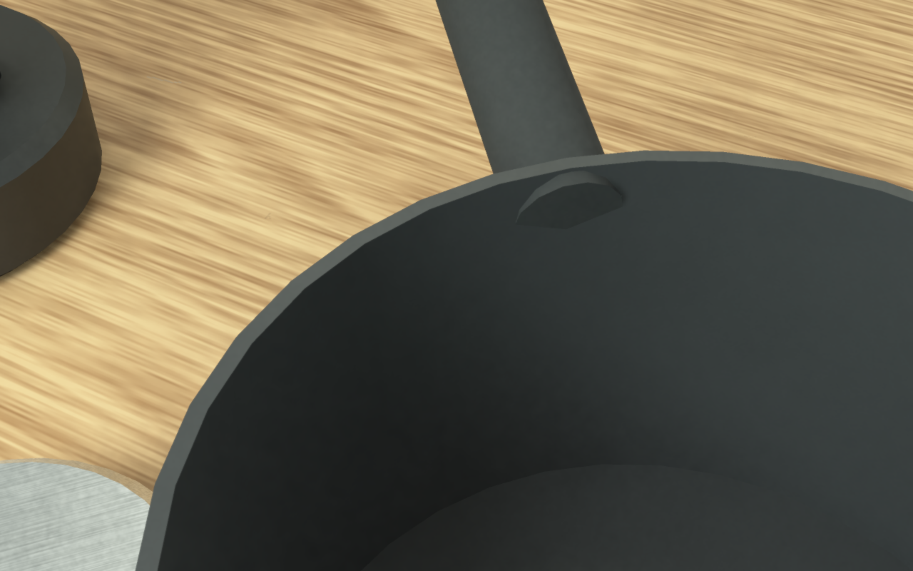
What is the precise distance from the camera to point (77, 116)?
1.115 ft

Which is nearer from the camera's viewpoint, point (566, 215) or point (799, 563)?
point (566, 215)

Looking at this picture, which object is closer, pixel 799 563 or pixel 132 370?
pixel 799 563

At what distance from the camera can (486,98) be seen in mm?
242

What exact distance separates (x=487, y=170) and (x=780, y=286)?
0.143 metres

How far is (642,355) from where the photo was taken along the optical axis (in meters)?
0.264

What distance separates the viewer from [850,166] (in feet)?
1.229

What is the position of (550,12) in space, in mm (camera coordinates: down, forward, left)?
(-96, 432, -33)

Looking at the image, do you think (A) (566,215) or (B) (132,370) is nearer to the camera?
(A) (566,215)

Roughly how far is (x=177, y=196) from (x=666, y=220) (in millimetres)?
176

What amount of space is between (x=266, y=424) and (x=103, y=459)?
0.103 metres

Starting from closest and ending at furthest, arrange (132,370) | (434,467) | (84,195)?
(434,467), (132,370), (84,195)

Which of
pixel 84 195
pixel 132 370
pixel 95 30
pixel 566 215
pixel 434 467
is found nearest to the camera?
pixel 566 215

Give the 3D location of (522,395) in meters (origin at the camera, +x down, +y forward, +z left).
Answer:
(0.024, 0.266, -0.014)

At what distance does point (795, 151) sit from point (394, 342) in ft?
0.640

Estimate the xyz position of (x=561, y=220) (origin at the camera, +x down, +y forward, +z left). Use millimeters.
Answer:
(-12, 233, -20)

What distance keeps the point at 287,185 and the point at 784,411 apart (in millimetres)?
167

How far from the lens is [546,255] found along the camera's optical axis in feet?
0.785

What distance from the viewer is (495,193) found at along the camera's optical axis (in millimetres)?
223

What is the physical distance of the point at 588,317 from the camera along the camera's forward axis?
0.254 m

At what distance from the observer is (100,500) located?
0.245 m

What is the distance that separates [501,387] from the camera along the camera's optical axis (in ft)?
0.859

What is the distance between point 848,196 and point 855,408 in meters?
0.054
